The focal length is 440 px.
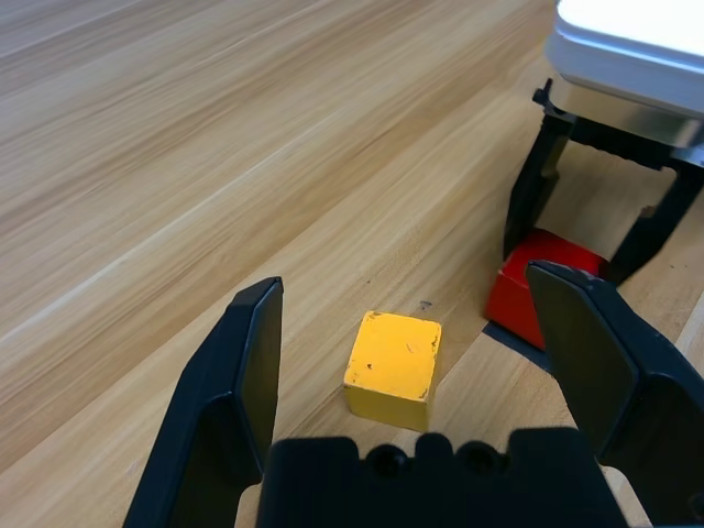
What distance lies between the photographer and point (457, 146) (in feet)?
1.091

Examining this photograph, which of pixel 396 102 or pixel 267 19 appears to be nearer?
pixel 396 102

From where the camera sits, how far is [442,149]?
33.2 cm

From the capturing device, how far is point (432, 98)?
0.372m

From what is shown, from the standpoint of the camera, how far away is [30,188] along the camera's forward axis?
343 mm

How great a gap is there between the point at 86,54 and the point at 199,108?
195mm

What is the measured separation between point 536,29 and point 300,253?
342mm

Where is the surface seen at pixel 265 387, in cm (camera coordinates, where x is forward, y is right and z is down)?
(9.7, -1.9, 2.7)

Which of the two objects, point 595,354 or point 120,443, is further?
point 120,443

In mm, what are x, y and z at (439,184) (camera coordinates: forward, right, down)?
(310, 63, -59)

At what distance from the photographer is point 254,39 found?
1.508 ft

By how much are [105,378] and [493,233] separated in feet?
0.798

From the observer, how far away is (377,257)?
274 millimetres

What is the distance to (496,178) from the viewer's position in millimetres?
308

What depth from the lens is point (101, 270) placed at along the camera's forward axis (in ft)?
0.929

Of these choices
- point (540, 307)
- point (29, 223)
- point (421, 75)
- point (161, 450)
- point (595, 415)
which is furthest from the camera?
point (421, 75)

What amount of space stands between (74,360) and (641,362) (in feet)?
0.875

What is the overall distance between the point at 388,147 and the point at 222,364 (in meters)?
0.284

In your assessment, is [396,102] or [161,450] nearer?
[161,450]

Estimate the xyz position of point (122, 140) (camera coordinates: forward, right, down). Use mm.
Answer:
(374, -199, -109)

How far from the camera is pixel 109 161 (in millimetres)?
357

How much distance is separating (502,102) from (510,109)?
12 mm

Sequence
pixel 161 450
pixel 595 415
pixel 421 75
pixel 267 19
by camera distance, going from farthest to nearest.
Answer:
pixel 267 19 → pixel 421 75 → pixel 595 415 → pixel 161 450
